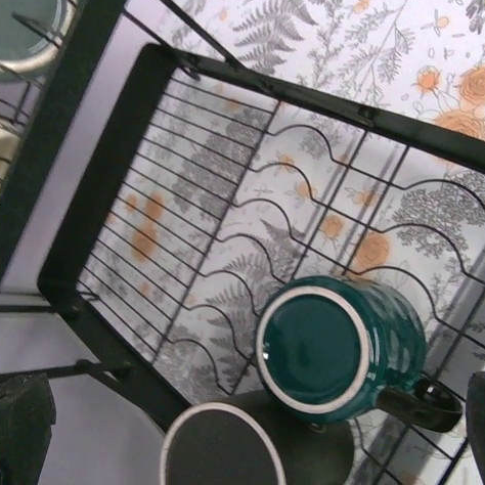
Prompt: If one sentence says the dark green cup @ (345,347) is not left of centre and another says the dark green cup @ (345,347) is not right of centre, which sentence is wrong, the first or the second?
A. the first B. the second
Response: B.

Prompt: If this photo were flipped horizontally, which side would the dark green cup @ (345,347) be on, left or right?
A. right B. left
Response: B.

